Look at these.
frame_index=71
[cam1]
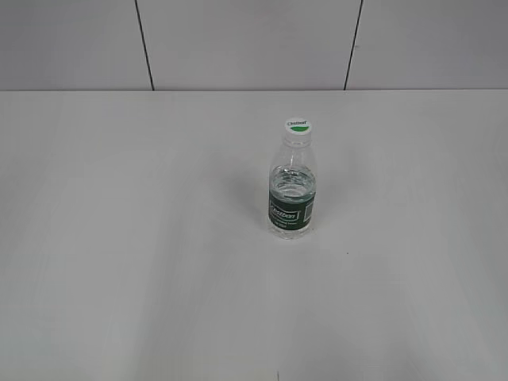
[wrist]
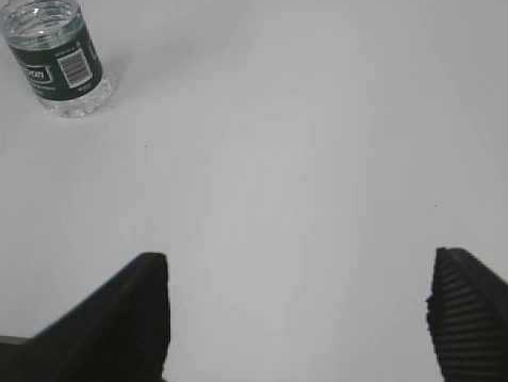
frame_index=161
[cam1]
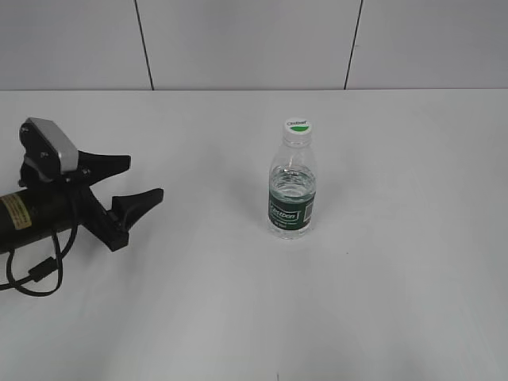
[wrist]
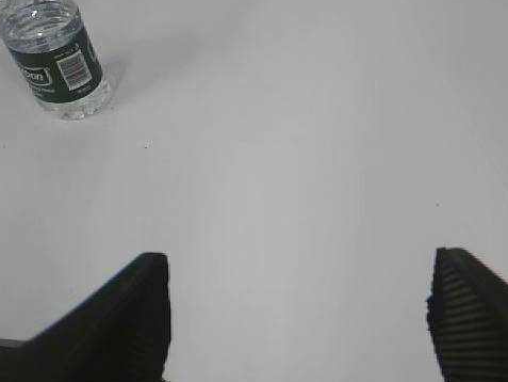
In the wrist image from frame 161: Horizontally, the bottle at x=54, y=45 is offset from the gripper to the left.
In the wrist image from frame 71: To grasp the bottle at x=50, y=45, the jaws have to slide left.
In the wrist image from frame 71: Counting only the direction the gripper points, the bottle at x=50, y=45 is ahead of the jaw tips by 0.289 meters.
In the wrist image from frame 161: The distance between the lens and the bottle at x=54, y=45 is 0.379 meters.
